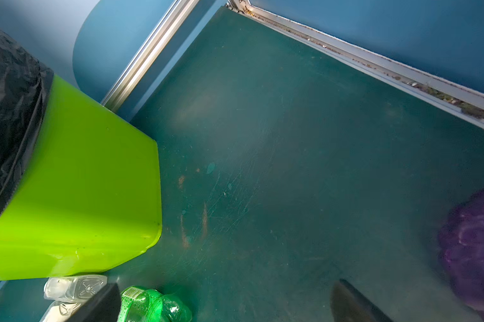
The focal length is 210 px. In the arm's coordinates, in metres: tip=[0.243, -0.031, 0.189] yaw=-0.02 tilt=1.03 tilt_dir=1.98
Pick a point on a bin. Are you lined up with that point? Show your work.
Bin: pixel (77, 193)
Spot straight below the gripper: (311, 281)
Error right in the picture ~ -0.243 m
Error up in the picture ~ 0.099 m
Picture right, in the arm's axes = (cos(yaw), sin(yaw)) = (cos(-0.02), sin(-0.02)) = (1.000, -0.020)
Picture up, in the arm's axes = (-sin(yaw), cos(yaw)) = (0.020, 1.000)
Move = error right * picture right + error up * picture up = -0.243 * (1.000, -0.020) + 0.099 * (0.020, 1.000) = (-0.241, 0.104) m
Target = tip + move = (0.243, -0.031) + (-0.241, 0.104) = (0.002, 0.073) m
Length of the move = sqrt((-0.241)**2 + 0.104**2) = 0.262 m
Lined up (within 0.02 m)? 0.262 >= 0.02, so no
